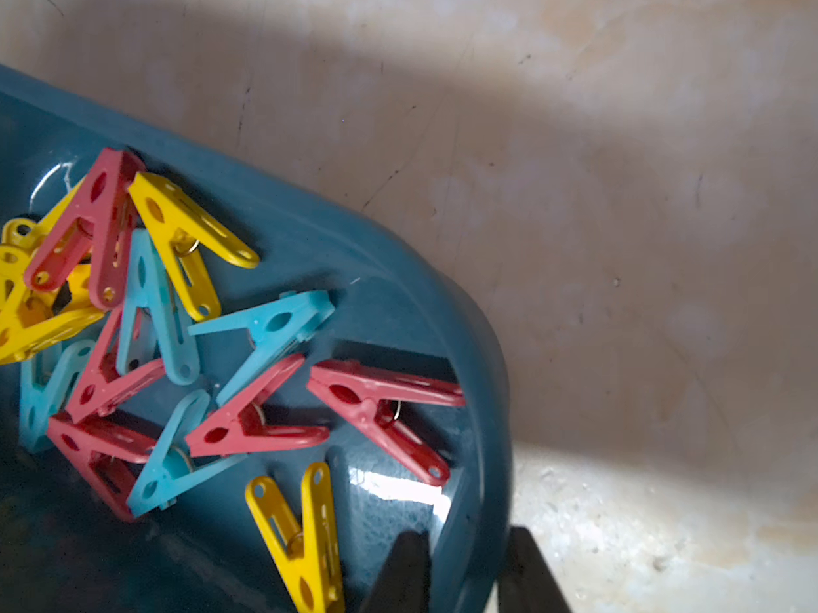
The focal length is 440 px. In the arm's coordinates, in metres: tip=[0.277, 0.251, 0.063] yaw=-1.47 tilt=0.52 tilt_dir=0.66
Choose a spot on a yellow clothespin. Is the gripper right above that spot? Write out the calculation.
Yellow clothespin: at (304, 551)
Going straight down, the gripper lands at: (459, 566)
Offset right in the picture ≈ -0.070 m
Offset up in the picture ≈ -0.030 m (as if seen from straight overhead; perspective puts the point's pixel above the landing spot)
Picture right, in the arm's axes = (cos(yaw), sin(yaw)) = (cos(-1.47), sin(-1.47)) = (0.101, -0.995)
Picture up, in the arm's axes = (-sin(yaw), cos(yaw)) = (0.995, 0.101)
Move = offset right × picture right + offset up × picture up = -0.070 × (0.101, -0.995) + (-0.030) × (0.995, 0.101) = (-0.037, 0.067) m
New position = tip + move = (0.277, 0.251) + (-0.037, 0.067) = (0.240, 0.318) m
Distance to move = √((-0.037)² + 0.067²) = 0.077 m
Lined up (within 0.02 m)? 0.077 ≥ 0.02, so no
